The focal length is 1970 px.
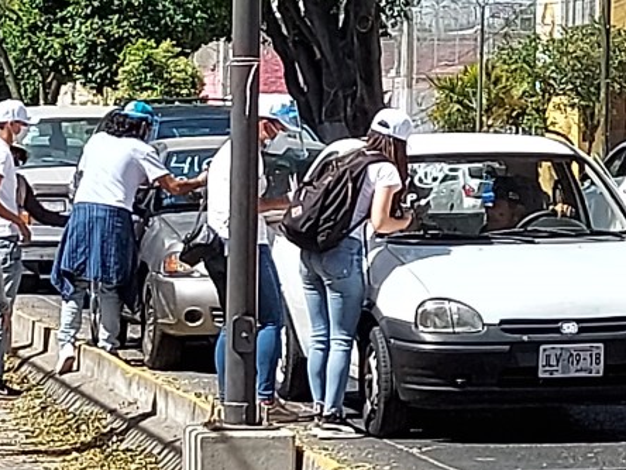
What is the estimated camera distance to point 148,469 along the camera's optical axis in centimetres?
1048

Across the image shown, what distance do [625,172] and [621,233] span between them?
572 inches

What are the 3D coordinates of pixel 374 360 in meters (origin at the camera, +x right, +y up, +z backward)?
(0.33, -0.67, -10.45)

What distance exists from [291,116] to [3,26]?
902 inches

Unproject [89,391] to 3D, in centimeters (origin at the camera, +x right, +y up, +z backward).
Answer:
(-144, -101, -1280)

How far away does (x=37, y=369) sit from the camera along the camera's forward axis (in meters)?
14.3

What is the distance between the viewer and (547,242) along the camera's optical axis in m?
10.9

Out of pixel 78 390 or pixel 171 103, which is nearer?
pixel 78 390

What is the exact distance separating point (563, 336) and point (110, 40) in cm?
3074

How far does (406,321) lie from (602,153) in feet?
124

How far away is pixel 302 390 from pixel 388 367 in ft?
6.24

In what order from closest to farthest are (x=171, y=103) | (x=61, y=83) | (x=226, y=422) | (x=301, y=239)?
1. (x=226, y=422)
2. (x=301, y=239)
3. (x=171, y=103)
4. (x=61, y=83)

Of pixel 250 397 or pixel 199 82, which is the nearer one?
pixel 250 397

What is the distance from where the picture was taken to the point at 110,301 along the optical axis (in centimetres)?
1370

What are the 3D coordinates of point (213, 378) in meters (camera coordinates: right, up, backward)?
(-0.67, -0.97, -13.35)

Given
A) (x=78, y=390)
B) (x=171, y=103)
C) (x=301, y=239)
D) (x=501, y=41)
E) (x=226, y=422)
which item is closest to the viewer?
(x=226, y=422)

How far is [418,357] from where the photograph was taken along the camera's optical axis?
394 inches

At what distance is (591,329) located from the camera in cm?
1001

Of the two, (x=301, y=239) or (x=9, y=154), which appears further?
(x=9, y=154)

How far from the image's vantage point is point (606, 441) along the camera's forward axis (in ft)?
34.3

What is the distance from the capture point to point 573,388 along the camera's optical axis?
395 inches

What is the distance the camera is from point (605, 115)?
43956 millimetres

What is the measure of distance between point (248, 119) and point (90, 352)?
5.09 m
